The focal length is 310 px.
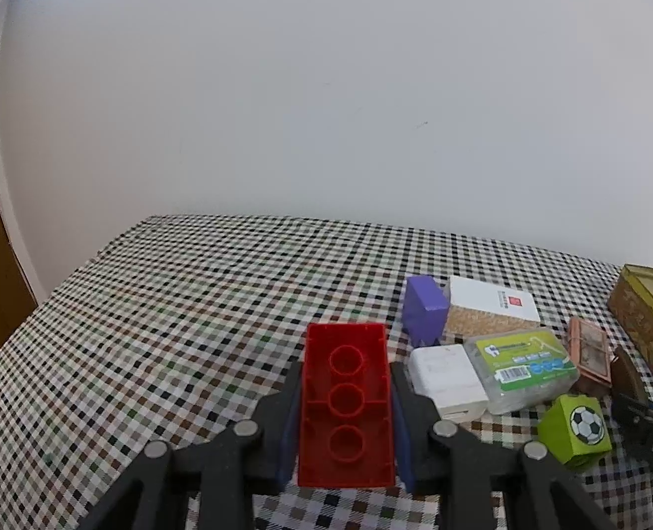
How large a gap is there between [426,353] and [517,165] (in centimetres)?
28.5

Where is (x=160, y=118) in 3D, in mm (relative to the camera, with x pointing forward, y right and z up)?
(402, -273, 243)

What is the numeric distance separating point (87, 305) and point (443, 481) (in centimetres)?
35.0

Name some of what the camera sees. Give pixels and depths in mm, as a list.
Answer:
- green label [524, 367]: 149 mm
- plain white wall [354, 103]: 334 mm
- black-and-white checked tablecloth [166, 332]: 222 mm
- red building brick [346, 402]: 98 mm

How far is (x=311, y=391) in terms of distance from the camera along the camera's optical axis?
0.332 feet

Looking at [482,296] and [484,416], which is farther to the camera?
[482,296]

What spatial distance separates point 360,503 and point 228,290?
0.687 ft

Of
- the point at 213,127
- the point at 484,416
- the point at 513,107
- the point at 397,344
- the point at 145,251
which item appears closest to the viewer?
the point at 484,416

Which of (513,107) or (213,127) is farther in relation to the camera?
(213,127)

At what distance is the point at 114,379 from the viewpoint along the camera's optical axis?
0.18 meters

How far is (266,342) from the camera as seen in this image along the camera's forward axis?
21.4 cm

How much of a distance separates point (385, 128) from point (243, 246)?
0.22 meters

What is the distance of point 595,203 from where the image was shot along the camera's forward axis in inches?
11.37

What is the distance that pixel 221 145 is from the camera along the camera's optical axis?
0.40 meters

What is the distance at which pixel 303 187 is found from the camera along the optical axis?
1.331ft

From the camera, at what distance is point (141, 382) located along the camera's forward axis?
177 millimetres

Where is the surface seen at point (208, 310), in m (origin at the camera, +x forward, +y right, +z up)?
(0.246, -0.102, -0.037)

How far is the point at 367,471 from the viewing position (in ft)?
0.27
